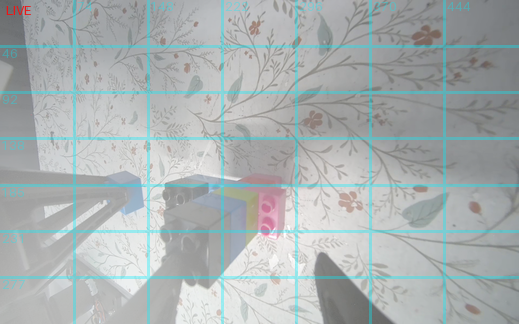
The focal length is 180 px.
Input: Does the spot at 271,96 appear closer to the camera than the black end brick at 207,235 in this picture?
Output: Nope
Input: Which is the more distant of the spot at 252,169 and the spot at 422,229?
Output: The spot at 252,169
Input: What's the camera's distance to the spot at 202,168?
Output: 23.3 cm
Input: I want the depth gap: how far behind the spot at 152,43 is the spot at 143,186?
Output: 4.1 cm
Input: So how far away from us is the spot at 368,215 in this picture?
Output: 15.7 cm
